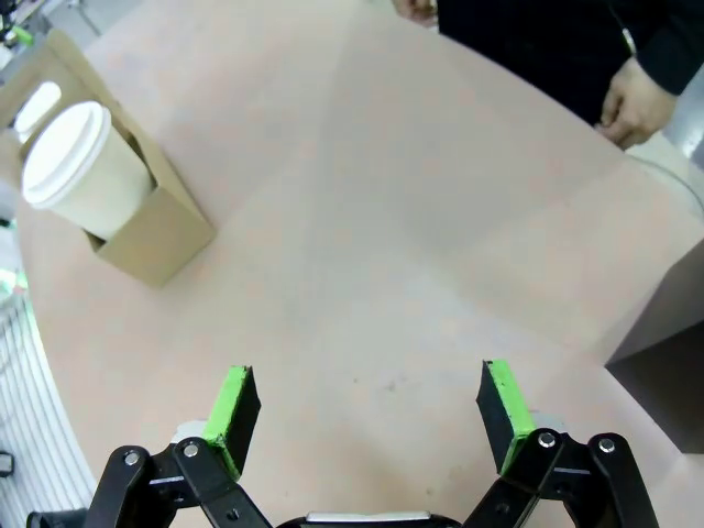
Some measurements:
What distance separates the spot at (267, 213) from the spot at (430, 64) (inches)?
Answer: 9.5
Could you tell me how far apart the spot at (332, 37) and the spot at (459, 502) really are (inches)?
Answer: 20.0
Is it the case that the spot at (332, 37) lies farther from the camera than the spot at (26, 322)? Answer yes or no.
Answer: no
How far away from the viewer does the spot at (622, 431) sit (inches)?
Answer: 9.3
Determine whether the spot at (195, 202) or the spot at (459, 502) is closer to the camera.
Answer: spot at (459, 502)
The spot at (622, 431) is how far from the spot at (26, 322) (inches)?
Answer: 35.1
